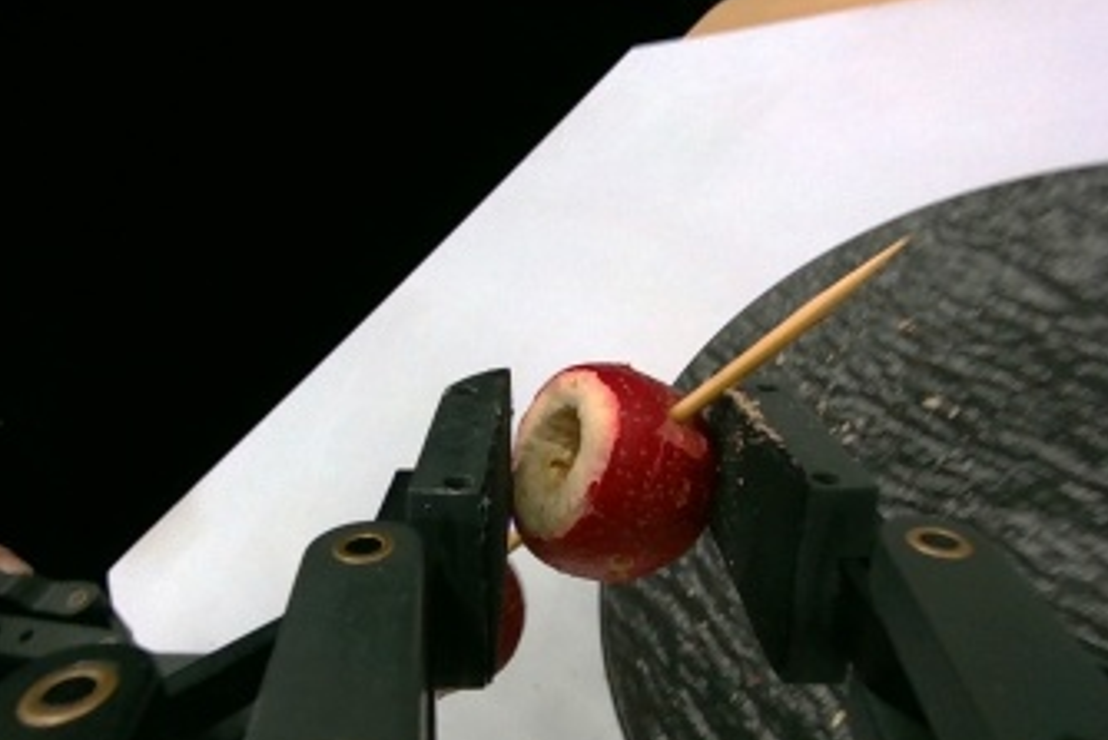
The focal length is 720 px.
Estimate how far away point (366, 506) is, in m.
0.342
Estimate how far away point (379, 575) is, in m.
0.063
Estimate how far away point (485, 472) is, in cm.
7.7
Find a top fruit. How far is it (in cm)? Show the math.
Location: (608, 482)
Edge pixels: (615, 363), (615, 582)
Size in pixels = 582 − 363 = 219 px
Actual size ≈ 2.9 cm
Distance from the camera = focal length × actual size ÷ size in pixels = 720 × 2.9 ÷ 219 = 9.5 cm
